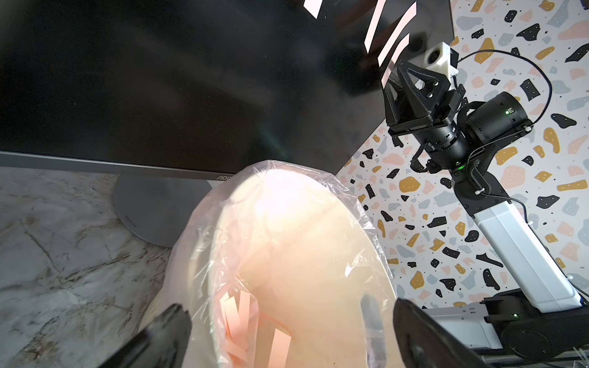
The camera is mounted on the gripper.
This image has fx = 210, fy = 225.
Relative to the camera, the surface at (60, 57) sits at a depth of 5.7 inches.
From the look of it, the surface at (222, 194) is 7.0 inches from the camera.
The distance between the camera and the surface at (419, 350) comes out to 2.9 inches.
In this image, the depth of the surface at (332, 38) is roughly 9.6 inches.
